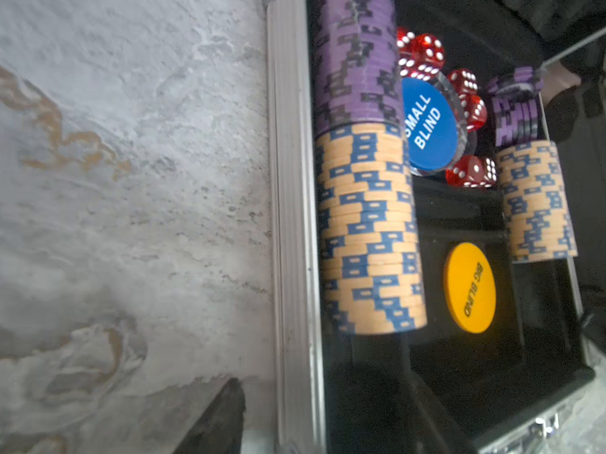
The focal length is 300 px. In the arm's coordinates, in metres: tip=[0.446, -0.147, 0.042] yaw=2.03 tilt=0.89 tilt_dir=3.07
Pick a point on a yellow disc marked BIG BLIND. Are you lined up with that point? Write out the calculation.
Yellow disc marked BIG BLIND: pixel (468, 275)
Going straight down, the gripper lands at: (323, 387)
Gap right in the picture ~ 0.104 m
Gap up in the picture ~ 0.038 m
Picture right, in the arm's axes = (cos(yaw), sin(yaw)) = (cos(2.03), sin(2.03)) = (-0.443, 0.896)
Picture up, in the arm's axes = (-sin(yaw), cos(yaw)) = (-0.896, -0.443)
Move = gap right * picture right + gap up * picture up = 0.104 * (-0.443, 0.896) + 0.038 * (-0.896, -0.443) = (-0.080, 0.076) m
New position = tip + move = (0.446, -0.147) + (-0.080, 0.076) = (0.366, -0.071) m
Distance to move = sqrt((-0.080)**2 + 0.076**2) = 0.110 m
Lined up (within 0.02 m)? 0.110 >= 0.02, so no
